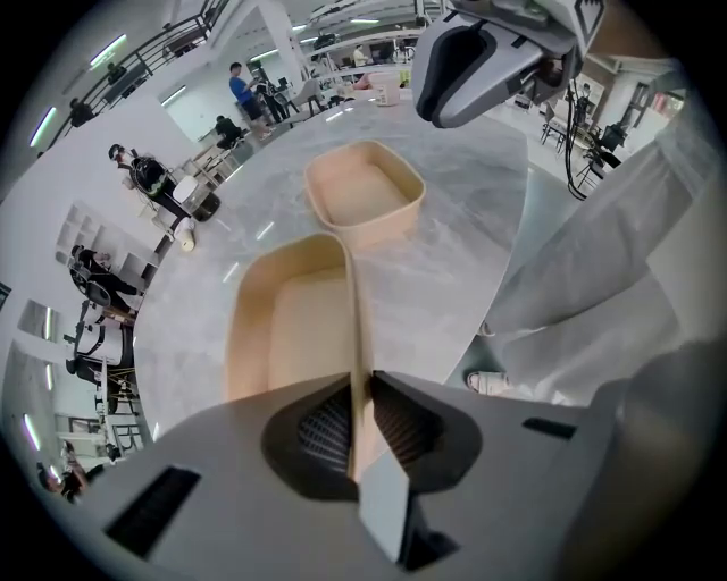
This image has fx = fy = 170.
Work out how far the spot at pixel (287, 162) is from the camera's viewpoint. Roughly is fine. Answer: 320 millimeters.
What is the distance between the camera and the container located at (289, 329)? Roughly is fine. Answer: 148 millimeters.
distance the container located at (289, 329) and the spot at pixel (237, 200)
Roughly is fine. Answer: 361 millimeters.
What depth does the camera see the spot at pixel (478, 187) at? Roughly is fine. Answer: 197 millimeters.
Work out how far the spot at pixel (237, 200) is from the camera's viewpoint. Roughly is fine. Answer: 309 millimeters.
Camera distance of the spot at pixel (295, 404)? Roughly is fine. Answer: 60 millimeters.
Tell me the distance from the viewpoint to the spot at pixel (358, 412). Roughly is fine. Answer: 84 millimeters.
